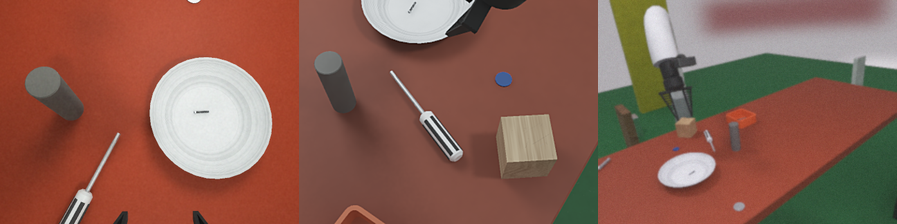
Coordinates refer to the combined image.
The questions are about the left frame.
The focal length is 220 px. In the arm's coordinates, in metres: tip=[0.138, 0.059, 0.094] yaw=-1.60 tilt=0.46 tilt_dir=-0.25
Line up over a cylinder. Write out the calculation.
Cylinder: at (53, 92)
Where the gripper would land: (149, 194)
Offset right in the image ~ -0.088 m
Offset up in the image ~ 0.092 m
Image right, in the arm's axes = (cos(yaw), sin(yaw)) = (cos(-1.60), sin(-1.60)) = (-0.029, -1.000)
Image up, in the arm's axes = (-sin(yaw), cos(yaw)) = (1.000, -0.029)
Move = offset right * image right + offset up * image up = -0.088 * (-0.029, -1.000) + 0.092 * (1.000, -0.029) = (0.095, 0.085) m
Goal = tip + move = (0.138, 0.059) + (0.095, 0.085) = (0.233, 0.144) m
Distance to move = sqrt(0.095**2 + 0.085**2) = 0.127 m
Lined up to begin with (within 0.02 m)? 0.127 >= 0.02, so no
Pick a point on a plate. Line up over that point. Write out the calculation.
Plate: at (216, 131)
Where the gripper would land: (149, 194)
Offset right in the image ~ 0.085 m
Offset up in the image ~ 0.077 m
Image right, in the arm's axes = (cos(yaw), sin(yaw)) = (cos(-1.60), sin(-1.60)) = (-0.029, -1.000)
Image up, in the arm's axes = (-sin(yaw), cos(yaw)) = (1.000, -0.029)
Move = offset right * image right + offset up * image up = 0.085 * (-0.029, -1.000) + 0.077 * (1.000, -0.029) = (0.075, -0.087) m
Goal = tip + move = (0.138, 0.059) + (0.075, -0.087) = (0.213, -0.028) m
Distance to move = sqrt(0.075**2 + (-0.087)**2) = 0.115 m
Lined up to begin with (within 0.02 m)? 0.115 >= 0.02, so no
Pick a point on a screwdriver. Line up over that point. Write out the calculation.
Screwdriver: at (85, 195)
Where the gripper would land: (149, 194)
Offset right in the image ~ -0.071 m
Offset up in the image ~ 0.002 m
Image right, in the arm's axes = (cos(yaw), sin(yaw)) = (cos(-1.60), sin(-1.60)) = (-0.029, -1.000)
Image up, in the arm's axes = (-sin(yaw), cos(yaw)) = (1.000, -0.029)
Move = offset right * image right + offset up * image up = -0.071 * (-0.029, -1.000) + 0.002 * (1.000, -0.029) = (0.004, 0.071) m
Goal = tip + move = (0.138, 0.059) + (0.004, 0.071) = (0.142, 0.130) m
Distance to move = sqrt(0.004**2 + 0.071**2) = 0.071 m
Lined up to begin with (within 0.02 m)? 0.071 >= 0.02, so no
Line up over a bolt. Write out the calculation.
Bolt: at (200, 112)
Where the gripper would land: (149, 194)
Offset right in the image ~ 0.065 m
Offset up in the image ~ 0.100 m
Image right, in the arm's axes = (cos(yaw), sin(yaw)) = (cos(-1.60), sin(-1.60)) = (-0.029, -1.000)
Image up, in the arm's axes = (-sin(yaw), cos(yaw)) = (1.000, -0.029)
Move = offset right * image right + offset up * image up = 0.065 * (-0.029, -1.000) + 0.100 * (1.000, -0.029) = (0.098, -0.068) m
Goal = tip + move = (0.138, 0.059) + (0.098, -0.068) = (0.236, -0.009) m
Distance to move = sqrt(0.098**2 + (-0.068)**2) = 0.119 m
Lined up to begin with (within 0.02 m)? 0.119 >= 0.02, so no
